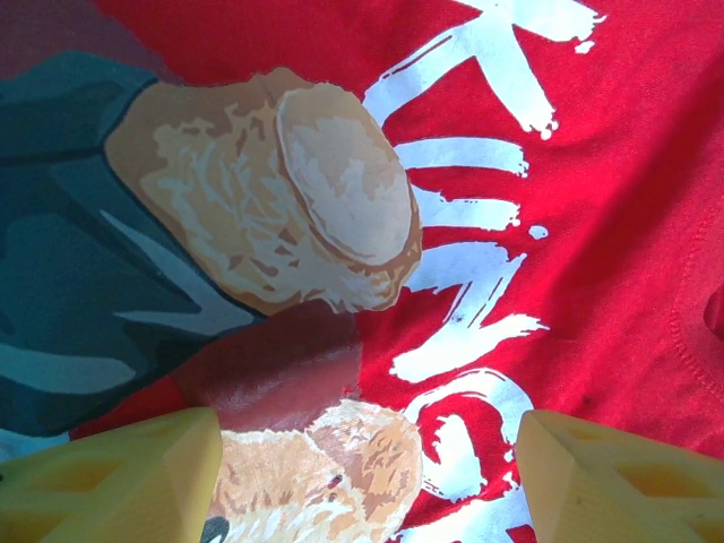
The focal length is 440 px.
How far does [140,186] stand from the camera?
0.076 metres

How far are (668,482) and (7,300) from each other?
4.39 inches

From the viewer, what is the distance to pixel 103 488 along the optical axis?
6.2cm

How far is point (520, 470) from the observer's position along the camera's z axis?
0.309 feet

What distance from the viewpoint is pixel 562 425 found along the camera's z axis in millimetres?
80

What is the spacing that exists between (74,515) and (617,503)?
7.2 cm

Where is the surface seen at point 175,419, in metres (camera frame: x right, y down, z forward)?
(-0.035, 0.028, 0.083)

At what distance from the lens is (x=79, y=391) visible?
0.079 metres

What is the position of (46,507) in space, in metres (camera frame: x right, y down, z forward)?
(-0.042, 0.032, 0.059)

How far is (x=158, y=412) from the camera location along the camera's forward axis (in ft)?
0.289

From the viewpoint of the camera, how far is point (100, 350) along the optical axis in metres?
0.080

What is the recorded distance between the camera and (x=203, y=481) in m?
0.087

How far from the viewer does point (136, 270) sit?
80 millimetres

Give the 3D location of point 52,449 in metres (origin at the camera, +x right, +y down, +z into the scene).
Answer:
(-0.051, 0.030, 0.072)
